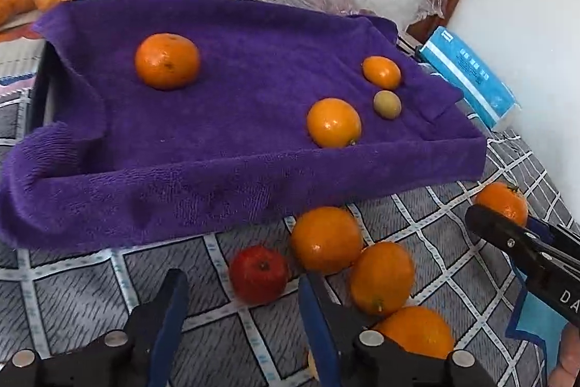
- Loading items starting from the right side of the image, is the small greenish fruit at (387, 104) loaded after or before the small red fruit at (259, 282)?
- before
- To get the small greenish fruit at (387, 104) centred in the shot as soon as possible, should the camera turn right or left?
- right
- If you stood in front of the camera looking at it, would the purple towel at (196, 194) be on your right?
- yes
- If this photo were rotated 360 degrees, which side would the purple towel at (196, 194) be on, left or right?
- left
